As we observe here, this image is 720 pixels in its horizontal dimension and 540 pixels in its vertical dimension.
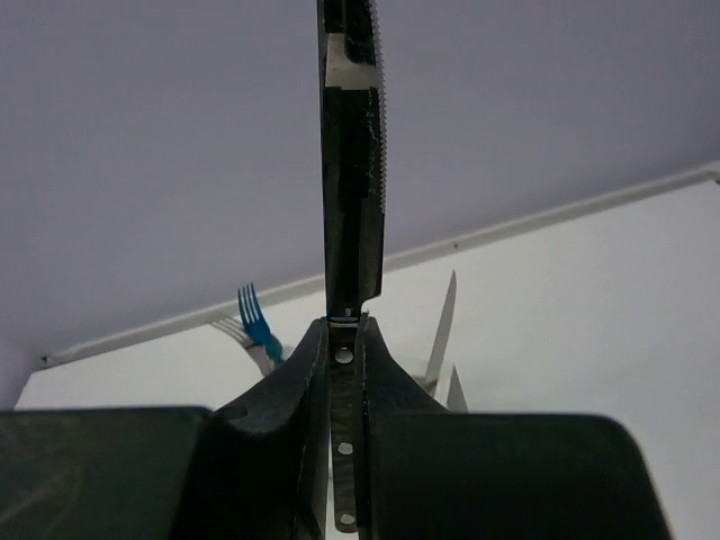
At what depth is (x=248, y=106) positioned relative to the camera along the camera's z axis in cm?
50.0

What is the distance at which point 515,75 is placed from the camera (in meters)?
0.505

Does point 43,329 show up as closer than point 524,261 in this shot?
No

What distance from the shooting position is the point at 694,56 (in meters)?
0.508

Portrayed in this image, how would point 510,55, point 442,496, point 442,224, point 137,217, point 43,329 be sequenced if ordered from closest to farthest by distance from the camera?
point 442,496 → point 510,55 → point 137,217 → point 442,224 → point 43,329

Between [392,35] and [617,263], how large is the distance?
0.380 metres

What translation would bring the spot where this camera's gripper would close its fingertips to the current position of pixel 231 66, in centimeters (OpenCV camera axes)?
(-13.4, -23.8, 31.8)

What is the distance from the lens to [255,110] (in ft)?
1.660

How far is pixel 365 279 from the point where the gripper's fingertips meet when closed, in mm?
37

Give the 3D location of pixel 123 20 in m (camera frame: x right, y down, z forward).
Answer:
(-0.231, -0.244, 0.425)

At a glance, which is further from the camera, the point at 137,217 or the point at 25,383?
the point at 25,383

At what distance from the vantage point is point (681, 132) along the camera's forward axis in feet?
1.908

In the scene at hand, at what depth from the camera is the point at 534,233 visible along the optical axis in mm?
620

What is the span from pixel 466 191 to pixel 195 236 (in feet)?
1.277

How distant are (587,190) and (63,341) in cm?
89.3

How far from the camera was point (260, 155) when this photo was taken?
549mm

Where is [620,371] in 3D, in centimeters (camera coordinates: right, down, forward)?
(27.0, 10.3, 46.0)

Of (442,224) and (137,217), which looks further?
(442,224)

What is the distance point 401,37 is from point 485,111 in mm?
141

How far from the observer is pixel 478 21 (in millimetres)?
459

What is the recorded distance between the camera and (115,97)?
0.478 meters

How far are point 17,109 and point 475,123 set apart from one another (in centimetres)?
51.7

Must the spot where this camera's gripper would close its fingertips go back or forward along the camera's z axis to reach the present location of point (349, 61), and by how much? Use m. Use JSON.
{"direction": "back", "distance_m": 0.053}

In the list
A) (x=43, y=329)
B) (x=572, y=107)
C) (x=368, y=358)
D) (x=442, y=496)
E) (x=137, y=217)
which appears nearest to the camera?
(x=442, y=496)

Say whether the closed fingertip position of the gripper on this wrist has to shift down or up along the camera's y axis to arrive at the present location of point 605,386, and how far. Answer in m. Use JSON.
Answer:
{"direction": "down", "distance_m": 0.098}

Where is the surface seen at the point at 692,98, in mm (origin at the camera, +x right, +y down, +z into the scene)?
(411, -217, 547)

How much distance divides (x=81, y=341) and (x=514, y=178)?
2.515 feet
